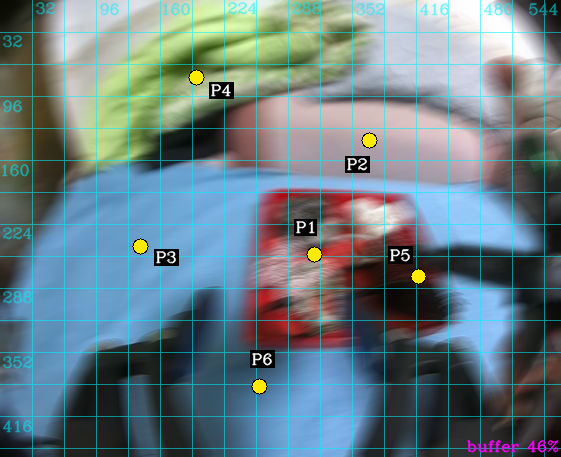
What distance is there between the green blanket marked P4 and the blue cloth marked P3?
16.3 inches

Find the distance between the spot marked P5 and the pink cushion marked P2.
12.4 inches

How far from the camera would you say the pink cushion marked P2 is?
16.1 inches

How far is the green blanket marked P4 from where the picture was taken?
15.6 inches

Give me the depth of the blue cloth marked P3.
11.7 inches

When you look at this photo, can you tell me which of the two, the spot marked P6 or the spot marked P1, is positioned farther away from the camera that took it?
The spot marked P1

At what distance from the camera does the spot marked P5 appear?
9.0 inches

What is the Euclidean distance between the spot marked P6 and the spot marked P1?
7.1 inches

